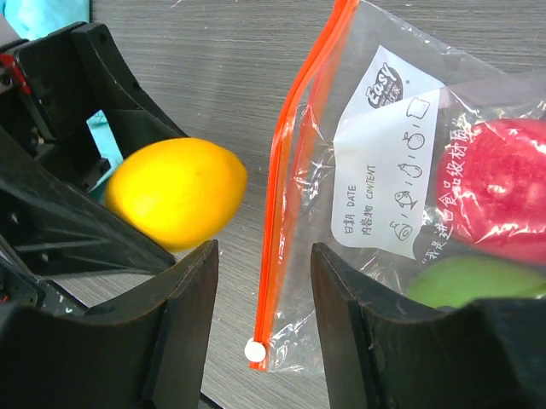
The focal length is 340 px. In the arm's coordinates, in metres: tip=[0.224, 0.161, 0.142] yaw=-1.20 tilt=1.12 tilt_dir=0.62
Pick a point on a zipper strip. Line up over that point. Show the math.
Zipper strip: at (294, 170)
Going straight down, the gripper lands at: (341, 257)
Offset right in the picture ≈ -0.002 m
Offset up in the picture ≈ 0.048 m
Picture right, in the arm's axes = (cos(yaw), sin(yaw)) = (cos(-1.20), sin(-1.20)) = (0.362, -0.932)
Picture up, in the arm's axes = (-sin(yaw), cos(yaw)) = (0.932, 0.362)
Move = offset right × picture right + offset up × picture up = -0.002 × (0.362, -0.932) + 0.048 × (0.932, 0.362) = (0.044, 0.019) m
Target = tip + move = (0.224, 0.161) + (0.044, 0.019) = (0.268, 0.180) m
Distance to move = √(0.044² + 0.019²) = 0.048 m
Lined up before moving (within 0.02 m)? 0.048 ≥ 0.02, so no
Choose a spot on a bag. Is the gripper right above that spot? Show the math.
Bag: at (384, 170)
Going straight down, the gripper lands at: (341, 257)
Offset right in the picture ≈ 0.046 m
Offset up in the picture ≈ 0.044 m
Picture right, in the arm's axes = (cos(yaw), sin(yaw)) = (cos(-1.20), sin(-1.20)) = (0.362, -0.932)
Picture up, in the arm's axes = (-sin(yaw), cos(yaw)) = (0.932, 0.362)
Move = offset right × picture right + offset up × picture up = 0.046 × (0.362, -0.932) + 0.044 × (0.932, 0.362) = (0.058, -0.027) m
Target = tip + move = (0.224, 0.161) + (0.058, -0.027) = (0.282, 0.134) m
Distance to move = √(0.058² + (-0.027)²) = 0.064 m
Lined up (within 0.02 m)? 0.064 ≥ 0.02, so no
